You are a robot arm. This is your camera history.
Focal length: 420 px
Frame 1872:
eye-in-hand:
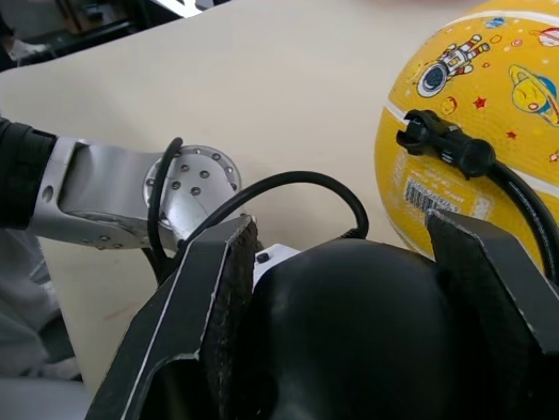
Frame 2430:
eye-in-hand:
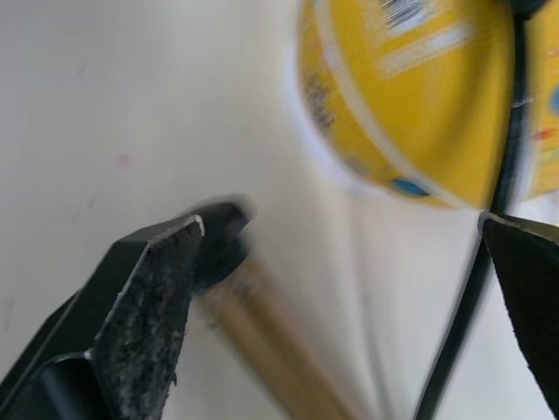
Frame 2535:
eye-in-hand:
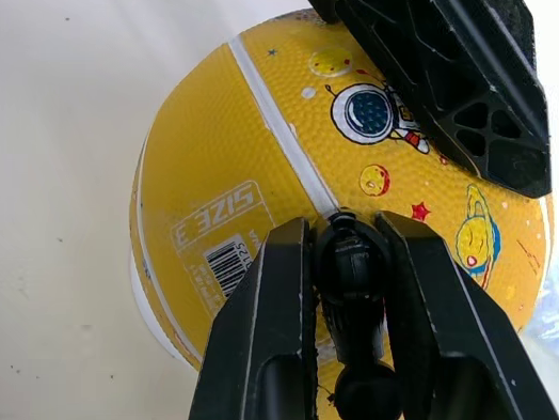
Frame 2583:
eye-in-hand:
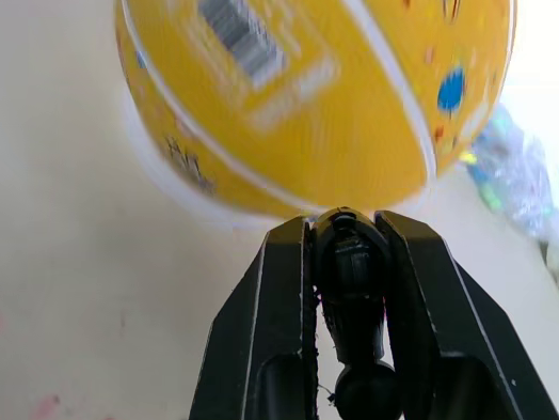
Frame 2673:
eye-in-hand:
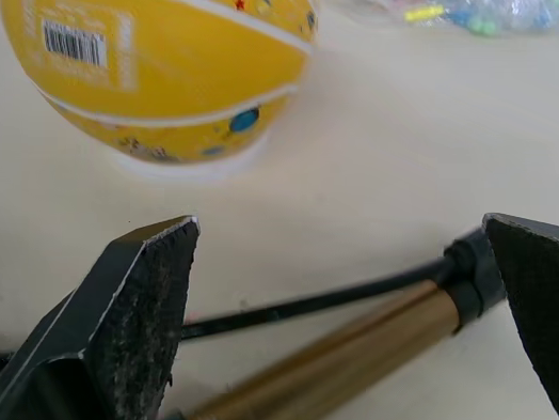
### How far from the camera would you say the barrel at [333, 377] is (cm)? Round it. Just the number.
16

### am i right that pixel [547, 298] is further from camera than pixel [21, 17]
No

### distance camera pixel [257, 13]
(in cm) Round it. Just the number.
19

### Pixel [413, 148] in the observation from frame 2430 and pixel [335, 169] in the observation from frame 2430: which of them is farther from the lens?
pixel [335, 169] in the observation from frame 2430

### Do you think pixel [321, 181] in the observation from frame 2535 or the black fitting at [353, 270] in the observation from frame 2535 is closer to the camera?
black fitting at [353, 270] in the observation from frame 2535

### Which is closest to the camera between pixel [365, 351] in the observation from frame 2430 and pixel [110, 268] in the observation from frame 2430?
pixel [110, 268] in the observation from frame 2430

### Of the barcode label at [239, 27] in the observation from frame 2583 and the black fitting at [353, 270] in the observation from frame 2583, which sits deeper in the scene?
barcode label

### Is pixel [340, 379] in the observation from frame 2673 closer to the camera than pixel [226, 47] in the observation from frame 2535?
No

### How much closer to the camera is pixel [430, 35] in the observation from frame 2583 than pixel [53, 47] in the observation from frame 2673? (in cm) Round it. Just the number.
7

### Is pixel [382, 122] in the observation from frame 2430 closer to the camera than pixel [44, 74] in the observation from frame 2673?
Yes

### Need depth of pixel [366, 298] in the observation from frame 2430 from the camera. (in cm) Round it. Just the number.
23

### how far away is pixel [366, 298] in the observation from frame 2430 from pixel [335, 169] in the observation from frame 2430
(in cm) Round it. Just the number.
7

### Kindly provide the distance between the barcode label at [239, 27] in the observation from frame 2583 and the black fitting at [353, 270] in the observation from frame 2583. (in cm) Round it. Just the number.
8

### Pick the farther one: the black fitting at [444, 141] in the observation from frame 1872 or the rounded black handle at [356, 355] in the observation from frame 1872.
black fitting

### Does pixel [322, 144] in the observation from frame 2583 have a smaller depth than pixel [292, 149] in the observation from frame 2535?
No

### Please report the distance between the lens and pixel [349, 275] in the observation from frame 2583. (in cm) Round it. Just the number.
8

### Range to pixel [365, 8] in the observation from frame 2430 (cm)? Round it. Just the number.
15

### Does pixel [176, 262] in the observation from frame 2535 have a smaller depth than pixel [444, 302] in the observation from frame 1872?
No

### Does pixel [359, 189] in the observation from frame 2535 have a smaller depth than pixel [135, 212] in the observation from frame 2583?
Yes

